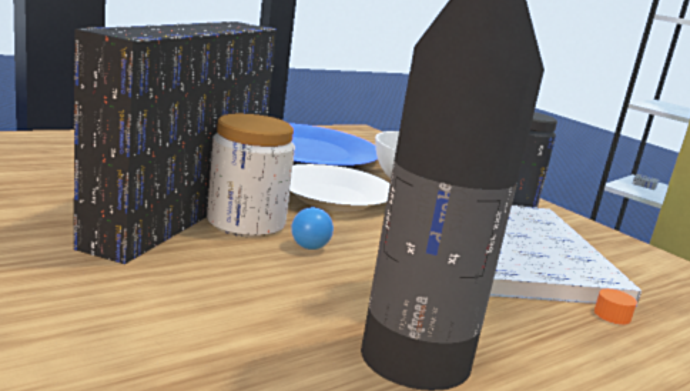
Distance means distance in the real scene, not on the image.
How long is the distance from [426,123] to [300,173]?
0.475 metres

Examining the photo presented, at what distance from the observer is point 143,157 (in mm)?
599

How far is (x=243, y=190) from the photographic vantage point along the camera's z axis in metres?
0.685

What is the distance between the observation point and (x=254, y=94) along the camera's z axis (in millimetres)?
788

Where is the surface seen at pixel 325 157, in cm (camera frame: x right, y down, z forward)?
(-2.8, -5.6, 102.9)

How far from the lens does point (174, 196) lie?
66.5cm

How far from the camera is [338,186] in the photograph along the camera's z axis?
0.905 meters

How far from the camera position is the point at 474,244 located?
0.452m

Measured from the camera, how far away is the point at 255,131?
0.671m

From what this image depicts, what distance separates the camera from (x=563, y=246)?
30.17 inches

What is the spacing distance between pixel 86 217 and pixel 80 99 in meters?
0.104

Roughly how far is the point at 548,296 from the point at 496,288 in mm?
55

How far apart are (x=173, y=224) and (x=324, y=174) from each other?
0.284m

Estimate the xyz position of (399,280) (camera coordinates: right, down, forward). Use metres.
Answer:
(0.038, 0.059, 0.470)

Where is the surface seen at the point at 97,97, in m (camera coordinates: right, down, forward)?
(-0.202, -0.079, 0.573)

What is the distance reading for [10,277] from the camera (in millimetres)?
560
